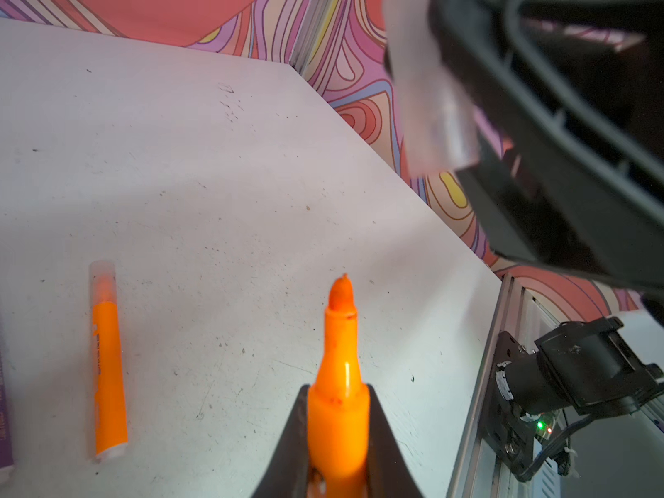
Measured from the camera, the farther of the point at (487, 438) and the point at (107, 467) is the point at (487, 438).
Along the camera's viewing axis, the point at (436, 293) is 44 cm out.
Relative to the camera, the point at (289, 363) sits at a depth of 26 cm.
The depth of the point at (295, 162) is 47 cm.
